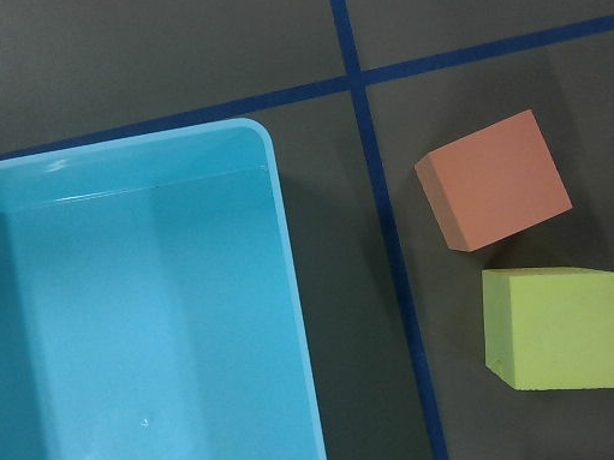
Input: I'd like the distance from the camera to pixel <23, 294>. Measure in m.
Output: The depth is 0.374 m.
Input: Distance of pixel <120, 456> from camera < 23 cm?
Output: No.
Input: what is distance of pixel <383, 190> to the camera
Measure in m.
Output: Its depth is about 0.366 m.
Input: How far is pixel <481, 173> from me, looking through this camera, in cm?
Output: Around 31.0 cm.
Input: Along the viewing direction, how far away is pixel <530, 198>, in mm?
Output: Looks like 308 mm.
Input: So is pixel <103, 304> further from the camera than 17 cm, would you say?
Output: Yes.
